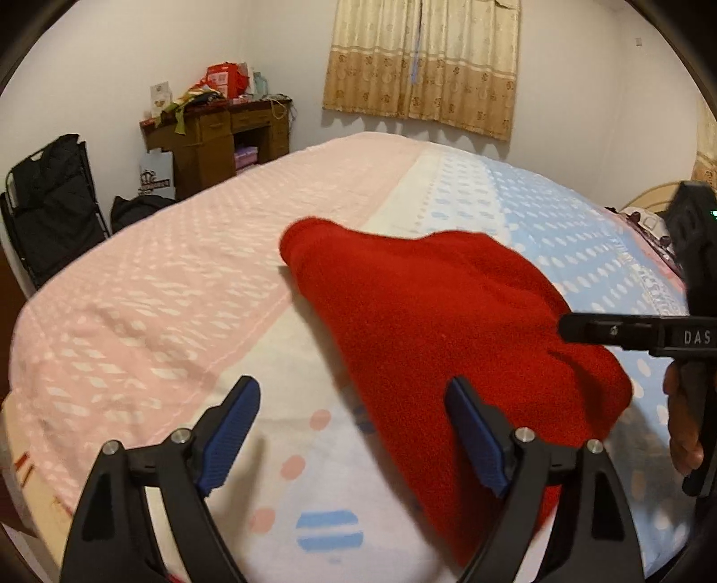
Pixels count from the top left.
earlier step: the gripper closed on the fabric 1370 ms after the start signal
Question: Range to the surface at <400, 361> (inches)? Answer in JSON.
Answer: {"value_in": 4.7}

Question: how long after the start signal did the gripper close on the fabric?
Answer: 1370 ms

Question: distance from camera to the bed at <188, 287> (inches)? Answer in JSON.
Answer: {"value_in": 8.3}

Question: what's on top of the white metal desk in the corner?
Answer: the desk is actually brown and looks wooden

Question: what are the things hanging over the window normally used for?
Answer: blocking light and giving privacy

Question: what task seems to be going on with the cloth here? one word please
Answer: folding

